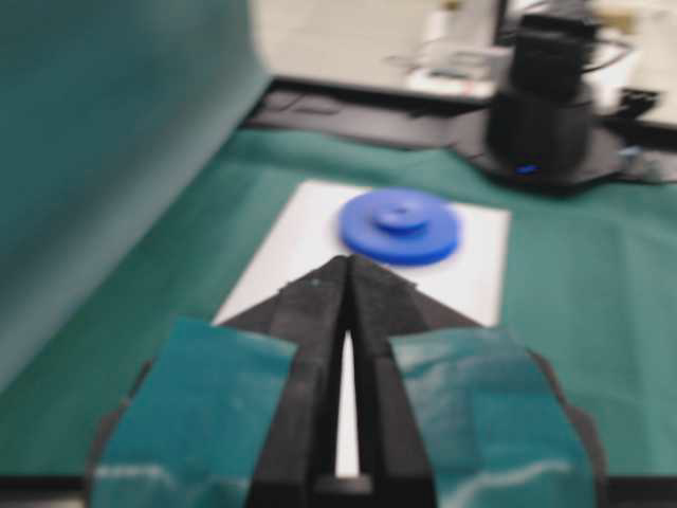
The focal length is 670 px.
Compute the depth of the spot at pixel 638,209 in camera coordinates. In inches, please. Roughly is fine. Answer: Approximately 23 in.
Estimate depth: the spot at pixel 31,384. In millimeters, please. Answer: Approximately 395 mm.
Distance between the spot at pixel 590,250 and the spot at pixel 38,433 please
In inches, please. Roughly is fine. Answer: Approximately 16 in.
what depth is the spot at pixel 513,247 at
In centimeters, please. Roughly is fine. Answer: Approximately 53 cm.
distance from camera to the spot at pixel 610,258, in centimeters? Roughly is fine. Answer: Approximately 52 cm.
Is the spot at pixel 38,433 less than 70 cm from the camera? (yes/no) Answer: Yes.
